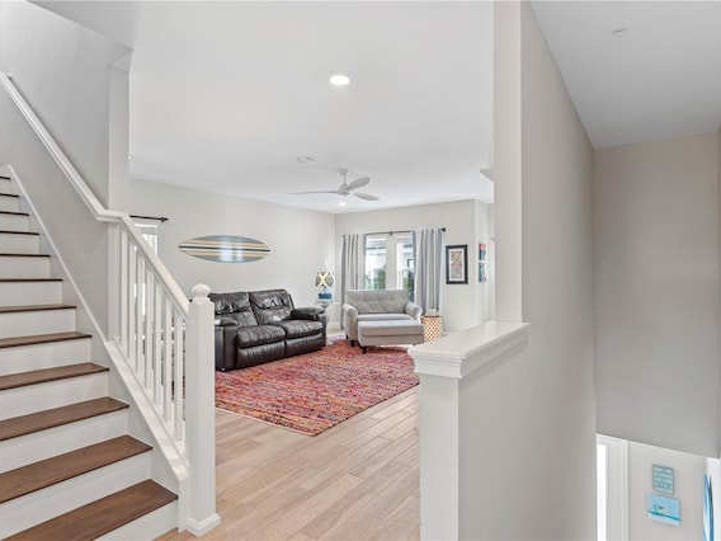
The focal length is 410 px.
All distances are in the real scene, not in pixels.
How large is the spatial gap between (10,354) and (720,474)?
5.12 metres

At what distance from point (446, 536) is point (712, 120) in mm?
3810

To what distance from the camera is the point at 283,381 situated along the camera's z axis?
14.7ft

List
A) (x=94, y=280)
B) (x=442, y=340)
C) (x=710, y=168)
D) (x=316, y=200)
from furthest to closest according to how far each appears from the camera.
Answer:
1. (x=316, y=200)
2. (x=710, y=168)
3. (x=94, y=280)
4. (x=442, y=340)

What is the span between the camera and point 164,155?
15.1 feet

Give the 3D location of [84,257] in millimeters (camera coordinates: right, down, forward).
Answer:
(-1720, -83, 2560)

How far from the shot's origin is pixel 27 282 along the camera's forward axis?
102 inches

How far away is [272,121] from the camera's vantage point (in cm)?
358

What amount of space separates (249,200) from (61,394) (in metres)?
5.34

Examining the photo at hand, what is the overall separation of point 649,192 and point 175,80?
13.3 ft

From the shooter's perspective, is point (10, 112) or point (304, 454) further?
point (10, 112)

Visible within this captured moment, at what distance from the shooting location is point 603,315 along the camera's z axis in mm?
3974

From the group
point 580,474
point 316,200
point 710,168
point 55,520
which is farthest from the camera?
point 316,200

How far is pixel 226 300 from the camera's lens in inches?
234

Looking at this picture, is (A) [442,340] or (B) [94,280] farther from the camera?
(B) [94,280]

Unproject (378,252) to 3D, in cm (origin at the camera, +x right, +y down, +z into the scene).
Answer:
(38, -38, 846)

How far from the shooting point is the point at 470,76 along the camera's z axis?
2755mm

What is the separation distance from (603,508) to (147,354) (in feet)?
19.4

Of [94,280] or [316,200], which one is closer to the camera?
[94,280]

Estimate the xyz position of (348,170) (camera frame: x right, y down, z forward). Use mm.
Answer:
(-152, -1250, 5179)

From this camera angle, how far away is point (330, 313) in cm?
877

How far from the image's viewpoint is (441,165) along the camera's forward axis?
16.5 feet

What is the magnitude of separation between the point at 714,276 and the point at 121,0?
465 cm
